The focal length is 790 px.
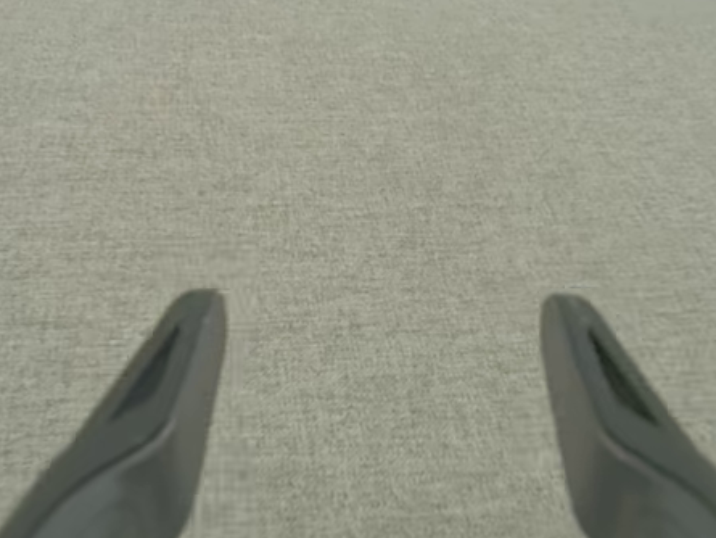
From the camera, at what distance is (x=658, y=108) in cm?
28.1

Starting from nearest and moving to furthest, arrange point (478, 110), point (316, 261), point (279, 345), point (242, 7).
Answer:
point (279, 345) → point (316, 261) → point (478, 110) → point (242, 7)

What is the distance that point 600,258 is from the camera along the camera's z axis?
21.7cm

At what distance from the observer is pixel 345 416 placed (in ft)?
0.56

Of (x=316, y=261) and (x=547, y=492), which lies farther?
(x=316, y=261)

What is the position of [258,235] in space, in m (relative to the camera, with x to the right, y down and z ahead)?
(-0.027, -0.009, 0.212)

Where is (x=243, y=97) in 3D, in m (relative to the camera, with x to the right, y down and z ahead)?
(-0.038, -0.058, 0.262)

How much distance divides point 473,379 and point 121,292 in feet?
0.29

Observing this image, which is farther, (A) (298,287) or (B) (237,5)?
(B) (237,5)

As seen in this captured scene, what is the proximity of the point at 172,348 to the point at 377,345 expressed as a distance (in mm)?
100

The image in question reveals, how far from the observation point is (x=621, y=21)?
0.34 m

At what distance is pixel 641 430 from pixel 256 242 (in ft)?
0.47

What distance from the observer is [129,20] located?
11.99 inches

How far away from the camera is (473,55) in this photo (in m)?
0.30

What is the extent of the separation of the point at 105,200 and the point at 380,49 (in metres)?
0.13

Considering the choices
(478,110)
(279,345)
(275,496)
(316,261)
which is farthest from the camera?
(478,110)

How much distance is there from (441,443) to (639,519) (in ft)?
0.32

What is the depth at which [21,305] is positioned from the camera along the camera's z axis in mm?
187

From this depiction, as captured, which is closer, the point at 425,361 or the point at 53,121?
the point at 425,361

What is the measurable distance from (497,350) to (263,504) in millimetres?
68

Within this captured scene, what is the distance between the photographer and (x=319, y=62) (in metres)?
0.29

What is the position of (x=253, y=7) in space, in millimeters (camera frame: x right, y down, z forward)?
(-43, -108, 322)

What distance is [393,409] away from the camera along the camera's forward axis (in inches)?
6.87
